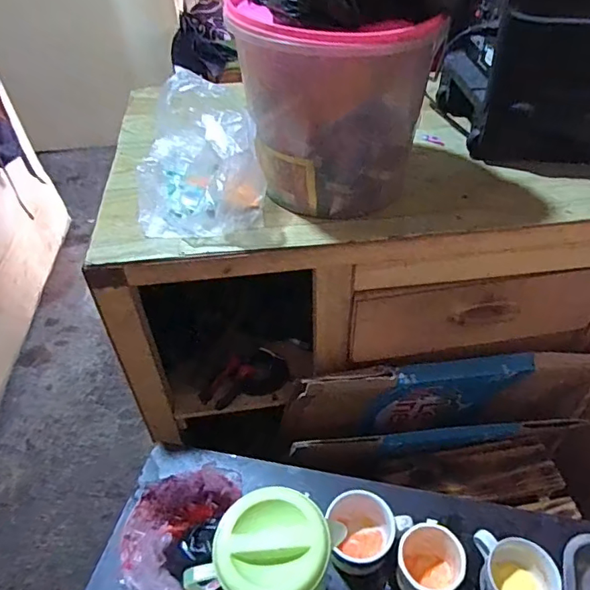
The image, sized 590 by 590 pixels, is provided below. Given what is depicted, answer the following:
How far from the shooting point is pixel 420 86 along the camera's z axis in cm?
62.0

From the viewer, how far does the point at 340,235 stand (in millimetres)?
658

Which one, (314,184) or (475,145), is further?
(475,145)

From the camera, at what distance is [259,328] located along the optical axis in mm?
928

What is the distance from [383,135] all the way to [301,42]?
153 millimetres

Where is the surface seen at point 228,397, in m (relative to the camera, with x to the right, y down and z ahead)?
(-0.112, 0.175, 0.871)

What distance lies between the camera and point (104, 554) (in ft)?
2.20

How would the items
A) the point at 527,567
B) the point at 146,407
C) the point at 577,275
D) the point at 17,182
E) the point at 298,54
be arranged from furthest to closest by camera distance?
the point at 17,182 → the point at 146,407 → the point at 577,275 → the point at 527,567 → the point at 298,54

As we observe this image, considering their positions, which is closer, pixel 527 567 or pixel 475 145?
pixel 527 567

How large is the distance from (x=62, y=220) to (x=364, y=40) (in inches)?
87.92

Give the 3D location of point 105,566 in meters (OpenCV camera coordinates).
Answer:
(-0.239, 0.346, 0.661)

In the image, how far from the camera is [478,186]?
743 mm

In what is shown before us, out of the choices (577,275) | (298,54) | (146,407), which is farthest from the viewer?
(146,407)

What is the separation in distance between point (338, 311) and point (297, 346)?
0.26 meters

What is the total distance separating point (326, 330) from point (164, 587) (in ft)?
1.26

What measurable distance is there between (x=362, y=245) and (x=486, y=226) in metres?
0.17

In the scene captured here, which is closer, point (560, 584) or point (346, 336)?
point (560, 584)

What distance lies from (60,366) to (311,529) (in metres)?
1.71

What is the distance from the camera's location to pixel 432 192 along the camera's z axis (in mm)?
726

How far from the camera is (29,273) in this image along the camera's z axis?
86.23 inches

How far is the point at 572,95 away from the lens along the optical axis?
687 mm

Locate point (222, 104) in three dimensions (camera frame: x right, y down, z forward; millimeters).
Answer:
(-107, -284, 764)

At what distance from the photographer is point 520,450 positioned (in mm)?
889
